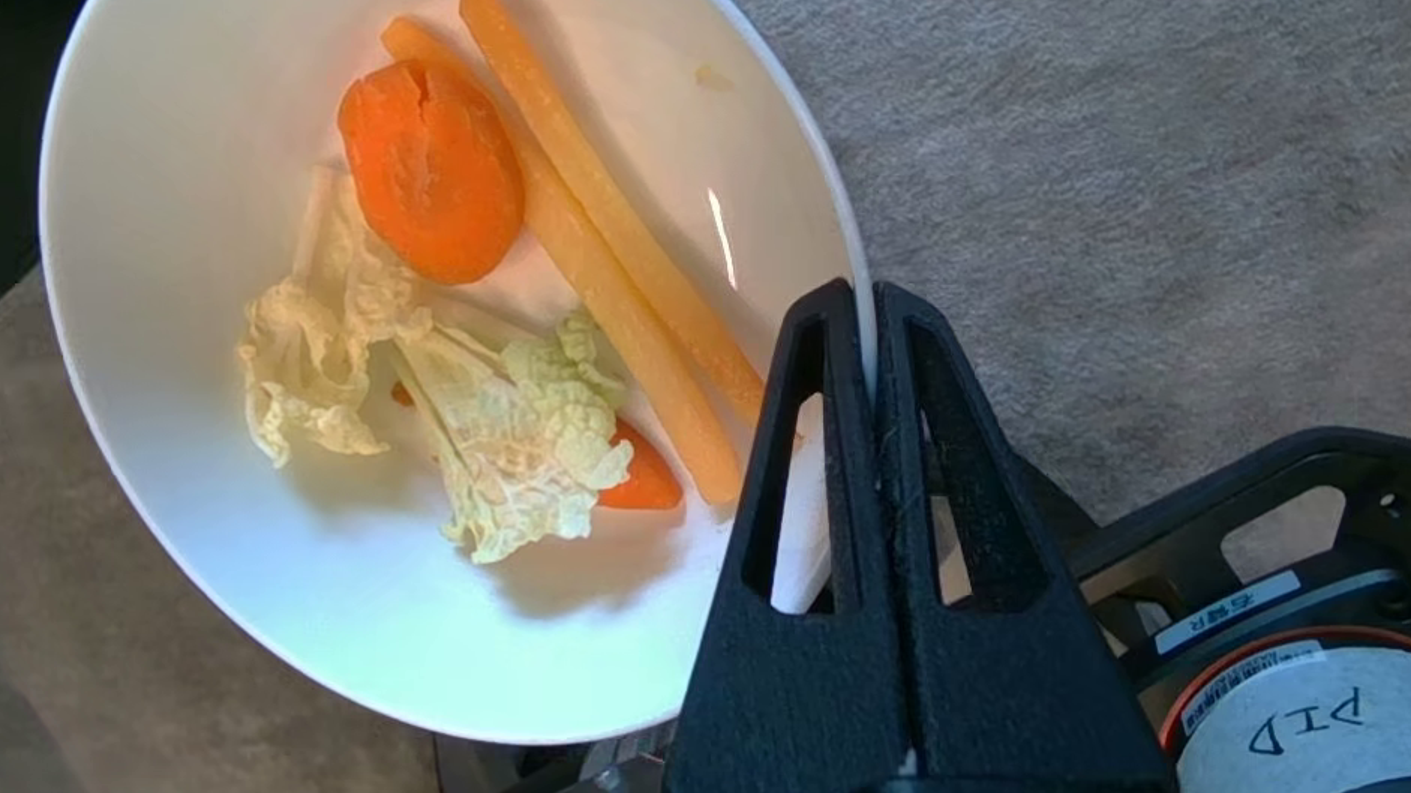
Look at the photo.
Query: Hey, how wide's the carrot slice? (in centimetres) Roughly is fine. Don't use digits.
Result: three centimetres
Query: Where along the depth axis is the carrot slice, counting from the camera? (in centimetres) Roughly is fine. Don't use digits.
Result: fifteen centimetres
